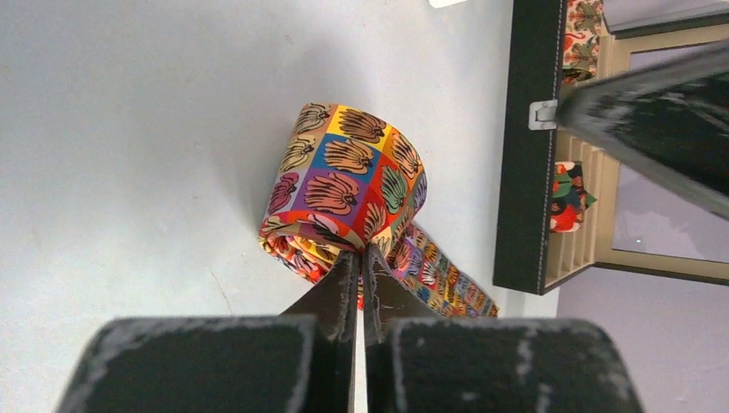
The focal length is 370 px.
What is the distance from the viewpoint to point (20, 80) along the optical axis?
10.1cm

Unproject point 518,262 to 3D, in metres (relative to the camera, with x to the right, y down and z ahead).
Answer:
(0.146, 0.053, 0.354)

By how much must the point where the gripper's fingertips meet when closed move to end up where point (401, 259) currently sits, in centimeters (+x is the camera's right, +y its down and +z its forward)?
(2.3, 1.3, 6.6)

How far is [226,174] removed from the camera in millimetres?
149

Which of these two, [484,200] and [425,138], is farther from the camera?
[484,200]

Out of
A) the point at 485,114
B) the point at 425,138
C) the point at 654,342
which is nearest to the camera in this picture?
the point at 425,138

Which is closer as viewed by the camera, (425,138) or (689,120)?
(689,120)

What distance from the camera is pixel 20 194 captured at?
4.04 inches

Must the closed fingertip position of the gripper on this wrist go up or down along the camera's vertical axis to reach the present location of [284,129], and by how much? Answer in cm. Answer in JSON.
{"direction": "up", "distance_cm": 5.3}

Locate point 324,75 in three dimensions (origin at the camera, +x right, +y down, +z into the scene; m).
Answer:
(-0.021, -0.066, 0.186)

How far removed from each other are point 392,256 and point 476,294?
6.03 inches

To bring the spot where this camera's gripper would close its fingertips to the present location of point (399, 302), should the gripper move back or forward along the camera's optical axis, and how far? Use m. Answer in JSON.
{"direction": "back", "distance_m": 0.063}

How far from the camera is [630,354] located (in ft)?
1.920

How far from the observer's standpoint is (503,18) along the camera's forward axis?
0.346m

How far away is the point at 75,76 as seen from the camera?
11.0 centimetres

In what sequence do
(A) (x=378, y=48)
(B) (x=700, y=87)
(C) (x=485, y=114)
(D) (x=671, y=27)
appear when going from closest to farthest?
(B) (x=700, y=87), (A) (x=378, y=48), (C) (x=485, y=114), (D) (x=671, y=27)

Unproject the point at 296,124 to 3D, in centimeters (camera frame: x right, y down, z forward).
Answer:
(-3.0, -3.5, 15.7)

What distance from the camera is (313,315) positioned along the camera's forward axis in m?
0.079

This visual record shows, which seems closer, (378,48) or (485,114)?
(378,48)

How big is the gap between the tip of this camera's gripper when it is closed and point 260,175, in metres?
0.056

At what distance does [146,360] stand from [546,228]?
360mm

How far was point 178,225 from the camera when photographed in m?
0.136

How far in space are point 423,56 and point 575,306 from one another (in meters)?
0.580

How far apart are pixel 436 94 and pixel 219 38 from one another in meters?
0.165

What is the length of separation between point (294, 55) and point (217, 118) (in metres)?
0.051

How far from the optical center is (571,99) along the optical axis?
0.120 m
